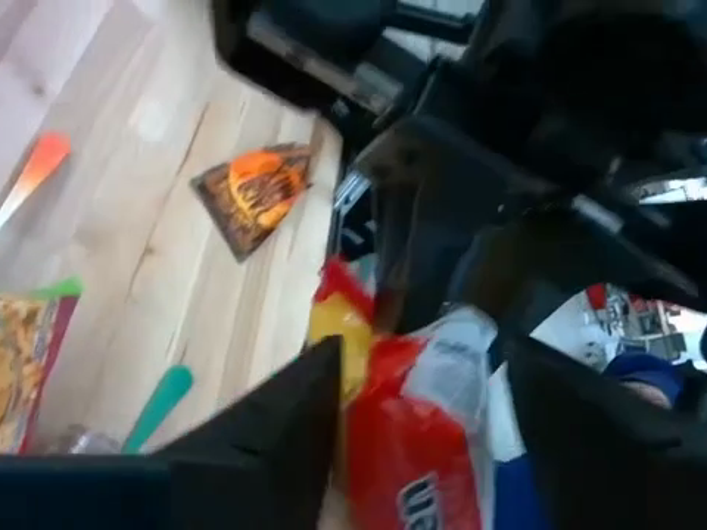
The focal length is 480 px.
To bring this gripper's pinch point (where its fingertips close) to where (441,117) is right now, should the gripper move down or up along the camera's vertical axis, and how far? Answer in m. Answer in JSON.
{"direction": "up", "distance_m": 0.057}

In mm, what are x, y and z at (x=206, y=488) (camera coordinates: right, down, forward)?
(-13, 20, 44)

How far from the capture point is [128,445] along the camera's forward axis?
30.2 cm

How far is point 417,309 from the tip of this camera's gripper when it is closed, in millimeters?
20

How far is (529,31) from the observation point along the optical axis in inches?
4.27

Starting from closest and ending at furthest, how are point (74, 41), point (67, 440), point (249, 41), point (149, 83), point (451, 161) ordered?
point (451, 161) < point (249, 41) < point (67, 440) < point (74, 41) < point (149, 83)

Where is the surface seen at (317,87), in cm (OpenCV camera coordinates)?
(-1.1, -5.6, 15.1)

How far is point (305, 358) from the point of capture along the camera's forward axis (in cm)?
9.2

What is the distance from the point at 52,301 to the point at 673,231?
266mm

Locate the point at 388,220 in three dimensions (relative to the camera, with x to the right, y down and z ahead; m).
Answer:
(0.011, -0.014, 0.149)

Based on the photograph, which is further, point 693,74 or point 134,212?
point 134,212

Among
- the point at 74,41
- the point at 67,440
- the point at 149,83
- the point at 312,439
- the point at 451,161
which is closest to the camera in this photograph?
the point at 312,439

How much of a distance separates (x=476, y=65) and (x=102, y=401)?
0.946 ft

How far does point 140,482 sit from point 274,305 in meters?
0.405

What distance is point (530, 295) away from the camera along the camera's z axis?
132 millimetres

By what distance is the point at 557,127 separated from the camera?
4.82 inches

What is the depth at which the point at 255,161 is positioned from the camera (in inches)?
17.32

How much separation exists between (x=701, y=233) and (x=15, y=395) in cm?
27.5

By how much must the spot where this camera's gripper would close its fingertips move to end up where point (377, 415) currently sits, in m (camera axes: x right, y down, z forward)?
(-0.013, 0.008, -0.019)

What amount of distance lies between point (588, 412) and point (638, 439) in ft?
0.037

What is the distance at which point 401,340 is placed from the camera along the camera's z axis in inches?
4.45

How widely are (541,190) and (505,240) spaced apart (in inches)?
0.78

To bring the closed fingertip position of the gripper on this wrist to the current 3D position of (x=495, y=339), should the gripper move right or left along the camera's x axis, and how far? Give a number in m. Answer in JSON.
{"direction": "right", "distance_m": 0.022}

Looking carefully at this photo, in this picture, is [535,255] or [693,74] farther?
[535,255]

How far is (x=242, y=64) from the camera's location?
0.485 feet

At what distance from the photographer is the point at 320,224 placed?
52.2 centimetres

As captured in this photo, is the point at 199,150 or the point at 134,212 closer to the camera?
the point at 134,212
